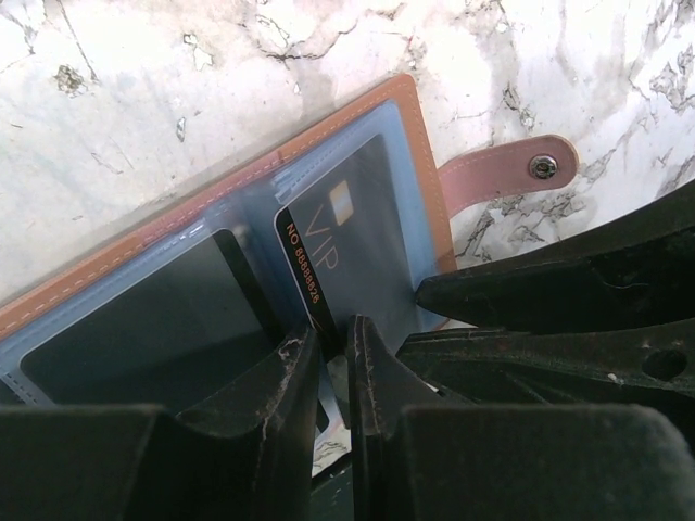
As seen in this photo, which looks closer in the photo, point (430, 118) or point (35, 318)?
point (35, 318)

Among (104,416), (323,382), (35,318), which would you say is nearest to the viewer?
(104,416)

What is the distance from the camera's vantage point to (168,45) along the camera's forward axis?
113 millimetres

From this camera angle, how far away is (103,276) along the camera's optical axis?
11.1cm

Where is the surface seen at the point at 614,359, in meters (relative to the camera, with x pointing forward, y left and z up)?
(0.117, -0.068, -0.025)

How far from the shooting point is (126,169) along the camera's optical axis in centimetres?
11.3

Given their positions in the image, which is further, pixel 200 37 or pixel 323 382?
pixel 323 382

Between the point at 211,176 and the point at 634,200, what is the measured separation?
0.959ft

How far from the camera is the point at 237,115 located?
127 mm

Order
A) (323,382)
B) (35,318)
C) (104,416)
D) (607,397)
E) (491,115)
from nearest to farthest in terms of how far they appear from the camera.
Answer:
(104,416) → (35,318) → (607,397) → (323,382) → (491,115)

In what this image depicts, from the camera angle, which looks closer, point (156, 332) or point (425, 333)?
point (156, 332)

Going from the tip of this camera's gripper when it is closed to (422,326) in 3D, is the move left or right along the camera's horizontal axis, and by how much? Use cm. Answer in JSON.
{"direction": "right", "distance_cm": 3.3}

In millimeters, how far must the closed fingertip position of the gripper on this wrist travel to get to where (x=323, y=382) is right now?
20

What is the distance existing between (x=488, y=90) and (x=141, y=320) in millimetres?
154

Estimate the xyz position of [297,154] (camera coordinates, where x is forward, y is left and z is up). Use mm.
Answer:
(133, 14, 30)

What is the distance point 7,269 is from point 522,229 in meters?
0.206

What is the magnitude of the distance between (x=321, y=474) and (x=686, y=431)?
0.408ft

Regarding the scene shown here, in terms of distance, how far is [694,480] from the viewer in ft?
0.101

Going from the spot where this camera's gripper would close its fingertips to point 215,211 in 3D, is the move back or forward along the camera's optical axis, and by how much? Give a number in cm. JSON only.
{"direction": "back", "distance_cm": 2.5}

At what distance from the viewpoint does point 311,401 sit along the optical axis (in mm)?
114

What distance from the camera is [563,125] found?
23.0 cm

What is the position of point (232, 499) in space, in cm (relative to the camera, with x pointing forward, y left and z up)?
(5.4, 1.3, -2.8)

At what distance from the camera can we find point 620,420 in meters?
0.033

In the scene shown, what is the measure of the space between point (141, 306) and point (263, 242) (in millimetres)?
34

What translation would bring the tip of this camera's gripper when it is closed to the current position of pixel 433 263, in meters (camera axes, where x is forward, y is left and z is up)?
(0.036, -0.037, 0.020)

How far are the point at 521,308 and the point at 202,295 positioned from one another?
0.109 m

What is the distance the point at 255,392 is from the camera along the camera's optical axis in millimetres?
84
